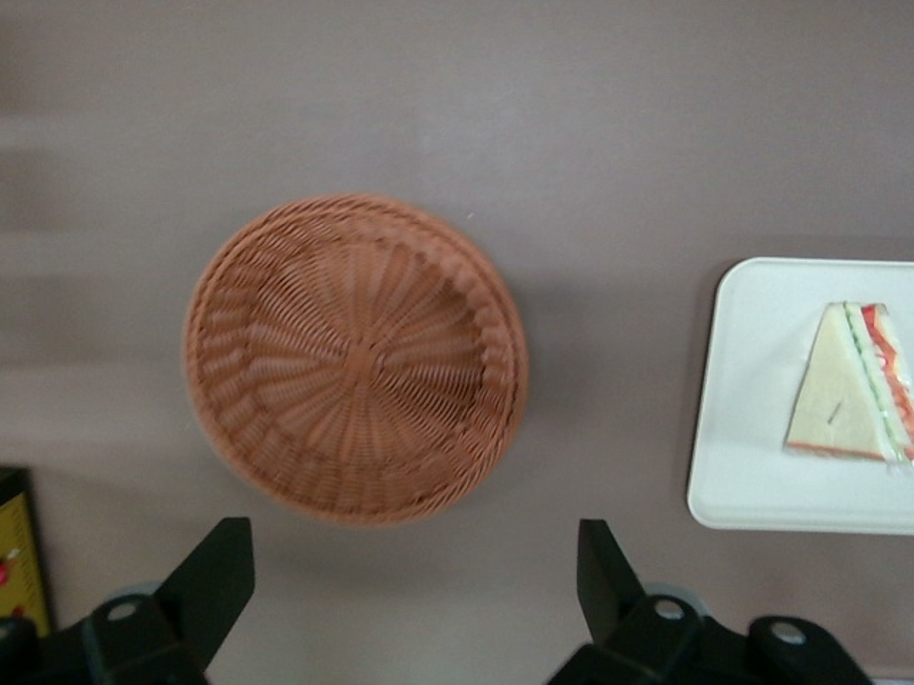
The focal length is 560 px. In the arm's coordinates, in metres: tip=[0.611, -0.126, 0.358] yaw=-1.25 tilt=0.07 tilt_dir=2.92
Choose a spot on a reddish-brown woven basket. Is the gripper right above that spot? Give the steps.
Reddish-brown woven basket: pixel (357, 357)
Going straight down, the gripper lands at: (459, 322)
Error right in the image: about -0.093 m
Error up in the image: about -0.033 m
Image right, in the arm's axes = (cos(yaw), sin(yaw)) = (cos(-1.25), sin(-1.25)) = (0.315, -0.949)
Image up, in the arm's axes = (-sin(yaw), cos(yaw)) = (0.949, 0.315)
Move = error right * image right + error up * image up = -0.093 * (0.315, -0.949) + (-0.033) * (0.949, 0.315) = (-0.061, 0.078) m
New position = tip + move = (0.611, -0.126) + (-0.061, 0.078) = (0.550, -0.048) m
Distance to move = sqrt((-0.061)^2 + 0.078^2) = 0.099 m
Lined up (within 0.02 m)? 0.099 >= 0.02, so no
